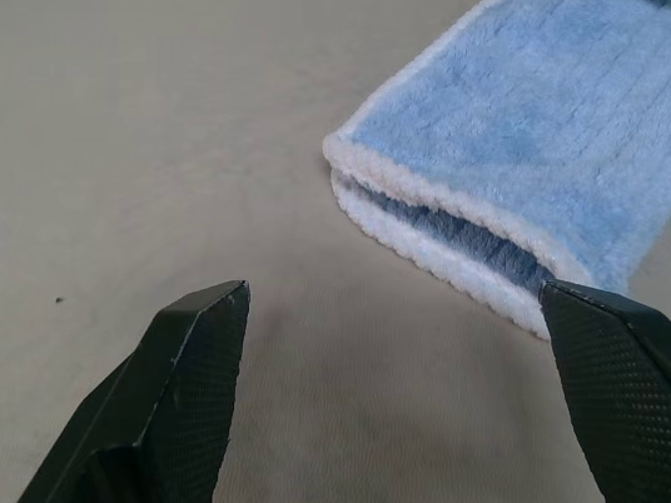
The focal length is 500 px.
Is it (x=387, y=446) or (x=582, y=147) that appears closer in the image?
(x=387, y=446)

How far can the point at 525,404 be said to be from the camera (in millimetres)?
118

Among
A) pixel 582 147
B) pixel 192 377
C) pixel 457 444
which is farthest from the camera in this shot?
pixel 582 147

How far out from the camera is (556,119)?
0.538 ft

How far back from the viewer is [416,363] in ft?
0.42

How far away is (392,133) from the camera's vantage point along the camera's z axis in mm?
160

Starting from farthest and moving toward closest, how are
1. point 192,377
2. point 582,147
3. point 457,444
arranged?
point 582,147
point 457,444
point 192,377

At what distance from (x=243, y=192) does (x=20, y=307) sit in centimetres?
7.4

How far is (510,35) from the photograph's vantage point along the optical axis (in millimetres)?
189

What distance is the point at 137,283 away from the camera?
145 mm

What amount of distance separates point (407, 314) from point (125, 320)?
7.8 cm

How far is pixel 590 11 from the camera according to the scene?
0.20 metres

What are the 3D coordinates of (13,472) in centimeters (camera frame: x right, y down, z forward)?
(-7.4, 5.1, 11.2)

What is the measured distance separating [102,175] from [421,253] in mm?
115

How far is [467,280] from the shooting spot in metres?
0.14

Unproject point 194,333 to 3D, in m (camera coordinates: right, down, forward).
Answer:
(-0.021, 0.012, 0.074)

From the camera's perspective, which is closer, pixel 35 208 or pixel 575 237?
pixel 575 237

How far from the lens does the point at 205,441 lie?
76 millimetres

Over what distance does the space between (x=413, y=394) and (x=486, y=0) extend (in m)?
0.17

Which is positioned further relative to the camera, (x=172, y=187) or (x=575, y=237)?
(x=172, y=187)

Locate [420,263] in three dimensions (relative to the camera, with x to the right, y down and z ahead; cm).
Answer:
(2.5, 0.4, 14.6)

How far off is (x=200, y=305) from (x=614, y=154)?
0.14 m

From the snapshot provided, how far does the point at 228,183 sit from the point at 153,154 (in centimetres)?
3.4
